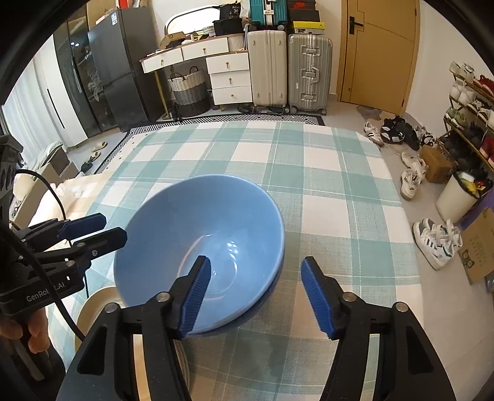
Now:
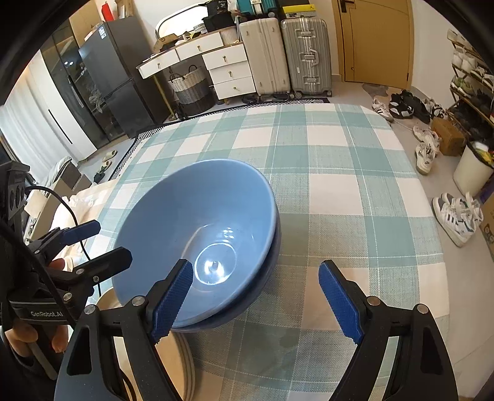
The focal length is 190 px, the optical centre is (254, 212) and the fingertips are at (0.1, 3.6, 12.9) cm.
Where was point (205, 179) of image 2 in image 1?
[210, 192]
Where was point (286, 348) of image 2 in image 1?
[275, 354]
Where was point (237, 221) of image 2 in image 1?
[238, 235]
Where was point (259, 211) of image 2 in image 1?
[263, 229]
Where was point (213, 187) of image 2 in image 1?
[218, 200]
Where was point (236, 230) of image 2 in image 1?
[238, 244]
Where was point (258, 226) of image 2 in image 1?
[258, 242]
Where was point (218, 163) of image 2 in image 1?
[223, 178]
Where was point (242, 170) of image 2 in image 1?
[248, 188]
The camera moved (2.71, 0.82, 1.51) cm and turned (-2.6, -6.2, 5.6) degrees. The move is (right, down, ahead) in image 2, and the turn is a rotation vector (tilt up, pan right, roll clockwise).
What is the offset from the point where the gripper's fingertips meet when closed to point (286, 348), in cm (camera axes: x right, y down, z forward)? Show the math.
In image 1: (275, 354)
Lens distortion: too large to triangulate
Depth ≈ 17.1 cm
Right of the camera ≈ 3.6 cm
Down from the camera ≈ 15.2 cm
From the fingertips = (right, down, depth) − fingertips = (3.6, 15.2, 17.1) − (0.1, 3.6, 12.9) = (3.5, 11.6, 4.2) cm
Would closing now pinch that exact spot? no
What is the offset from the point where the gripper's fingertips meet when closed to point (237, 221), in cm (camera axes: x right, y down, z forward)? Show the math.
In image 1: (238, 235)
Lens distortion: small
Without the rotation = (238, 235) rotated by (2.6, 6.2, -5.6) degrees = (260, 227)
Parallax in x = 260 − 237 = 23 px
Pixels from centre = 260 − 254 = 6 px
Depth = (focal length × move right − pixels from centre × move ahead) / parallax = (190 × 2.71 − 6 × 1.51) / 23 = (514.9 − 9.06) / 23 = 505.84 / 23 = 22.0 cm
Right of the camera = (x − centre x) × depth / focal length = (237 − 254) × 22.0 / 190 = -2.0 cm
Down from the camera = (y − centre y) × depth / focal length = (221 − 212) × 22.0 / 190 = 1.0 cm
From the fingertips = (right, down, depth) − fingertips = (-2.0, 1.0, 22.0) − (0.1, 3.6, 12.9) = (-2.1, -2.6, 9.1) cm
Would closing now pinch that exact spot? no
